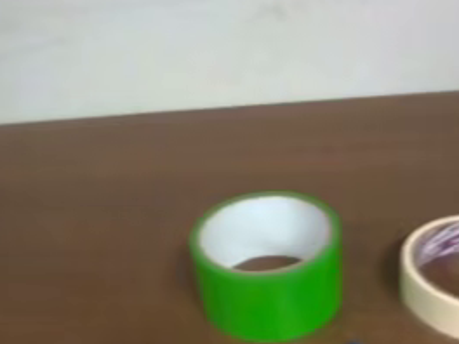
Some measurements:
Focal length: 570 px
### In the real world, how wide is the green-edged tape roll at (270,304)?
Around 82mm

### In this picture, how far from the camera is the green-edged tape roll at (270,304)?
Around 320mm

